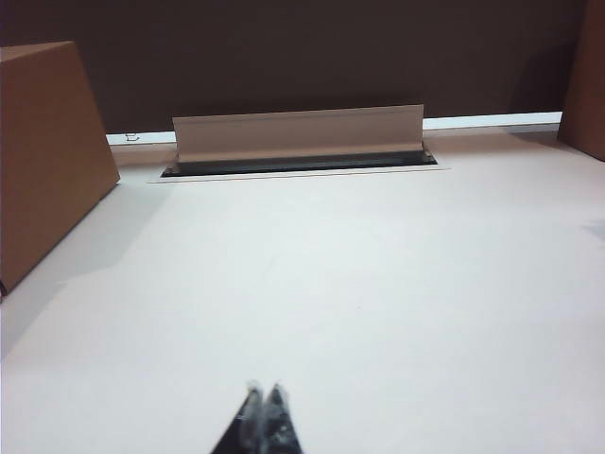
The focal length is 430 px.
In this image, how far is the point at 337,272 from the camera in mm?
379

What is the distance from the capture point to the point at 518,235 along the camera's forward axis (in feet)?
1.373

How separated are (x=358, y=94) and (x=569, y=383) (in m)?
0.500

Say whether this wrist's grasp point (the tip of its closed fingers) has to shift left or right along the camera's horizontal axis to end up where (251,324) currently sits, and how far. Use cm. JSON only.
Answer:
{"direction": "left", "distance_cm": 3.4}

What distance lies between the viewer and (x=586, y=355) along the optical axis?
0.287 m

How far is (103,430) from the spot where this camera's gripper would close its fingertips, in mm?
212

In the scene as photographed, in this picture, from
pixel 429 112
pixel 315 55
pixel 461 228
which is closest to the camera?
pixel 461 228

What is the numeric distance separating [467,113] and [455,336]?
475 mm

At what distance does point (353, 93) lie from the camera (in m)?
0.658

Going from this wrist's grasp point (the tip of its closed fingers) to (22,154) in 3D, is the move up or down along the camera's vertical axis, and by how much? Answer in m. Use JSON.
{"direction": "up", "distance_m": 0.102}

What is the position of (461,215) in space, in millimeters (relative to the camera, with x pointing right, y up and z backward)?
(163, 11, -458)

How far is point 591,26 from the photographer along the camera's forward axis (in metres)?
0.544

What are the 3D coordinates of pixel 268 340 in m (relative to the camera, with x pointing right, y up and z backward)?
(-0.028, -0.083, -0.311)

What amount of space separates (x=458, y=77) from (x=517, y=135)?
0.423ft

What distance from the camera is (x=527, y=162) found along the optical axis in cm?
57.1

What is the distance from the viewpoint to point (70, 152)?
1.531ft

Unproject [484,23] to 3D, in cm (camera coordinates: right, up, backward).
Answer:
(24.9, 28.5, -60.8)

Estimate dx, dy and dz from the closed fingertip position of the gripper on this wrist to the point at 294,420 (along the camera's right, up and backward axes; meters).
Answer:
(0.001, -0.078, -0.159)

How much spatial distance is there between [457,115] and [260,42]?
0.323 m

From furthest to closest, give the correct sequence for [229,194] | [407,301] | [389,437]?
[229,194] → [407,301] → [389,437]

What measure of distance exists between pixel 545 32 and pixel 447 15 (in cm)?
14.8

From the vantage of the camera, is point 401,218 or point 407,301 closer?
point 407,301

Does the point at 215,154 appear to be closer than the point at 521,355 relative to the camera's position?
No

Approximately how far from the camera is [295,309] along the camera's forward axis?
1.115 ft

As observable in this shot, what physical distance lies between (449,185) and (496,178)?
64mm

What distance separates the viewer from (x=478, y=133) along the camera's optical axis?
2.227 ft
